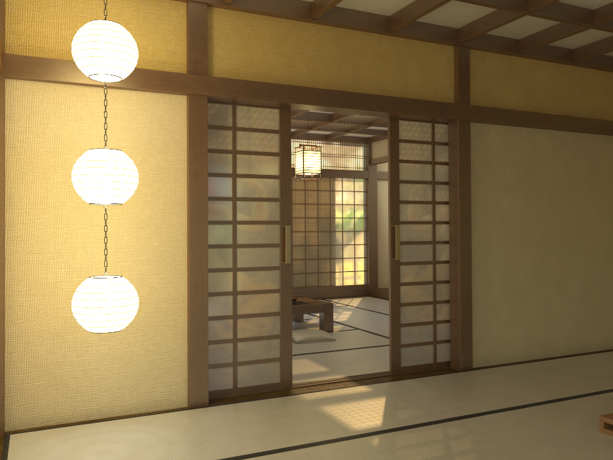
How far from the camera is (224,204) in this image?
14.5 ft

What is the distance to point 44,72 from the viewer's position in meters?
3.71

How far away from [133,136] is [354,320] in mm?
4780

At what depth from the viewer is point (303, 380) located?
484 centimetres

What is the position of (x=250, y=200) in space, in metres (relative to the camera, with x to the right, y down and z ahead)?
(-0.43, -0.23, 4.51)

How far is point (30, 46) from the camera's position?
3.74 meters

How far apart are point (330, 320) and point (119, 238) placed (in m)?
3.68

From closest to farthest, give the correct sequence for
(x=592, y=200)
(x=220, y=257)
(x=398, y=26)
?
(x=220, y=257) → (x=398, y=26) → (x=592, y=200)

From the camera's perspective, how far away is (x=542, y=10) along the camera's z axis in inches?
176

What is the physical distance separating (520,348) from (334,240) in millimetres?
5497

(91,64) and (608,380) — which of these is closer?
(91,64)

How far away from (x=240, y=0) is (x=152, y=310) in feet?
7.68

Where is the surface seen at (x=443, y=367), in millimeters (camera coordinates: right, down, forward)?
(1240, 1246, 5261)

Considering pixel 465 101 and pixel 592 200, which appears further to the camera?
pixel 592 200

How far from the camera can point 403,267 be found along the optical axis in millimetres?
5115

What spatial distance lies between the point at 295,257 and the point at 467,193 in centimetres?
551

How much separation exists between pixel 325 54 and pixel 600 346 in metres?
4.10

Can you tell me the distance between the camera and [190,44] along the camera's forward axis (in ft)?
13.6

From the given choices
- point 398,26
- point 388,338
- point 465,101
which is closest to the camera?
point 398,26

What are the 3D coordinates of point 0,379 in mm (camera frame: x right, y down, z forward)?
(-1878, 914, 3580)

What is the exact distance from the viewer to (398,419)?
383 centimetres

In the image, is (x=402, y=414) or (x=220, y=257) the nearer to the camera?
(x=402, y=414)

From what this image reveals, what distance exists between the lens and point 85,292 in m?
3.15
